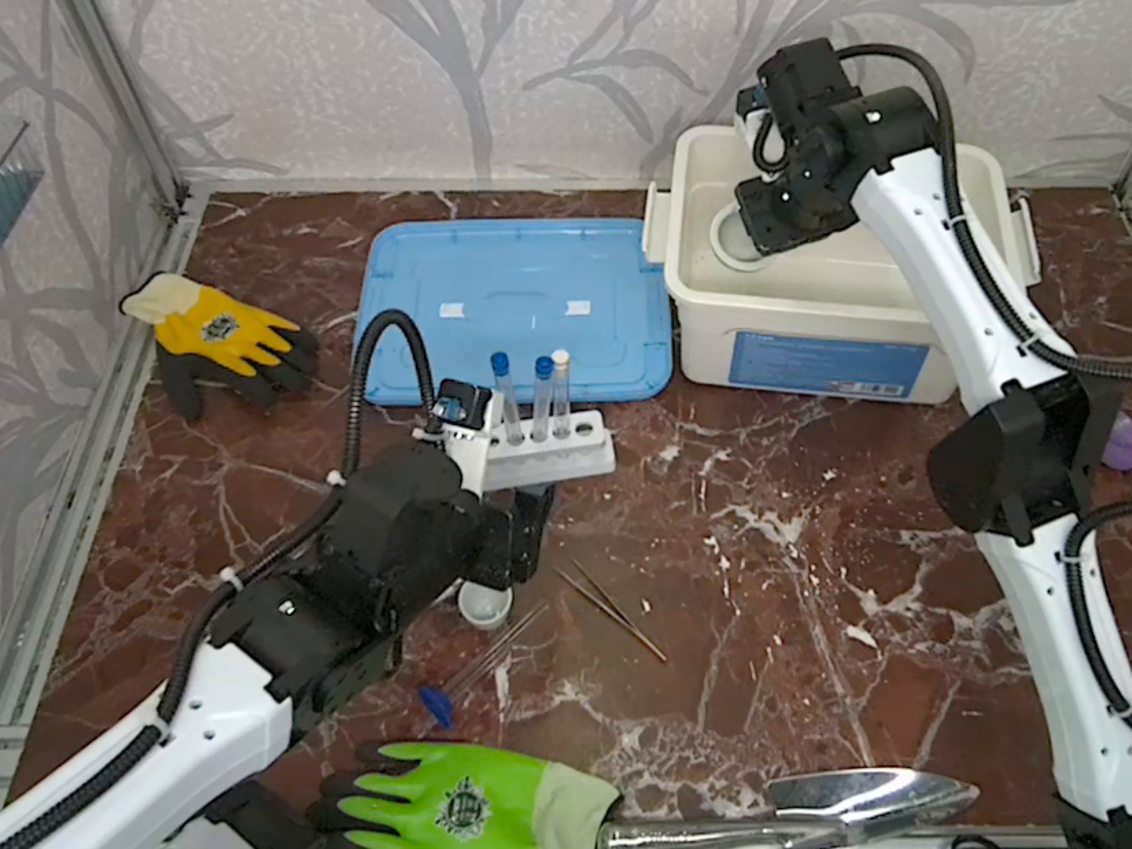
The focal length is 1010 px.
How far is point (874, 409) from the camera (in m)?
1.041
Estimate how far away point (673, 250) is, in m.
0.960
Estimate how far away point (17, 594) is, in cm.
97.2
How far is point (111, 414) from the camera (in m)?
1.073
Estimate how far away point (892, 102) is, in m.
0.725
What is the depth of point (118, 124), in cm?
115.7
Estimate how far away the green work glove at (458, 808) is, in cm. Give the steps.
Actual size ~ 22.9 cm
Edges: (318, 777), (598, 839)
Size in the image = sqrt((598 - 318)**2 + (839 - 777)**2) = 287 px
Depth = focal length * actual size / size in the image = 1010 * 22.9 / 287 = 80.6 cm
